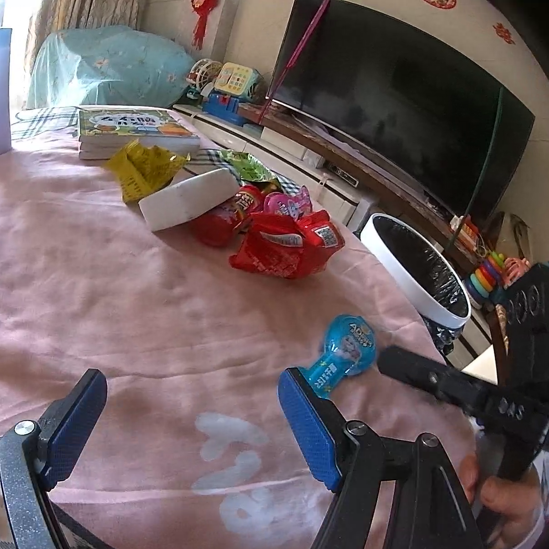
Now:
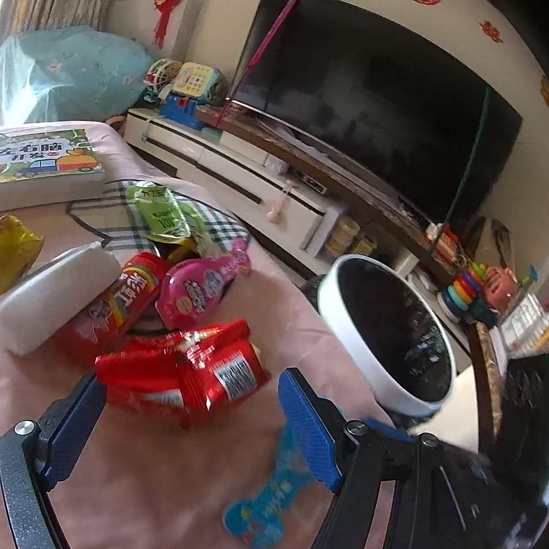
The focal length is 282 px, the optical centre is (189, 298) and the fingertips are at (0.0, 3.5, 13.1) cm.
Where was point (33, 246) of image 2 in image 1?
[178, 166]
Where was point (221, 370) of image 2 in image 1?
[318, 231]
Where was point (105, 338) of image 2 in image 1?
[235, 223]
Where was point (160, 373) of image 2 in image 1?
[285, 224]
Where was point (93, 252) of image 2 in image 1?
[225, 172]
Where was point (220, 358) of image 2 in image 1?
[316, 226]
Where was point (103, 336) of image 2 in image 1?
[234, 222]
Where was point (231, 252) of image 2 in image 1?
[300, 196]
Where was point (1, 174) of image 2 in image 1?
[116, 130]
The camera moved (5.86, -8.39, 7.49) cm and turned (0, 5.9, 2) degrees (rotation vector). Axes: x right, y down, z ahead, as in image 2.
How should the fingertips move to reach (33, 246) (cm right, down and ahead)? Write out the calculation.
In image 1: (178, 166)
Lens distortion: too large to triangulate
Depth ≈ 14.9 cm
Right of the camera ≈ -9.4 cm
Down from the camera ≈ -3.1 cm
Offset = (right, down, depth) - fingertips = (-9.4, -3.1, 14.9) - (0.0, 3.5, 13.1) = (-9.4, -6.6, 1.8) cm
Between the fingers? no
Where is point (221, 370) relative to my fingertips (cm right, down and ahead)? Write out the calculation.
In image 1: (318, 231)
Lens distortion: too large to triangulate
Depth ≈ 12.0 cm
Right of the camera = (x - centre x) × depth / focal length = (221 - 189) × 12.0 / 282 = 1.4 cm
Down from the camera = (y - centre y) × depth / focal length = (370 - 298) × 12.0 / 282 = 3.1 cm
Offset = (right, down, depth) - fingertips = (1.4, 3.1, 12.0) - (0.0, 3.5, 13.1) = (1.4, -0.4, -1.1) cm
Between the fingers? yes
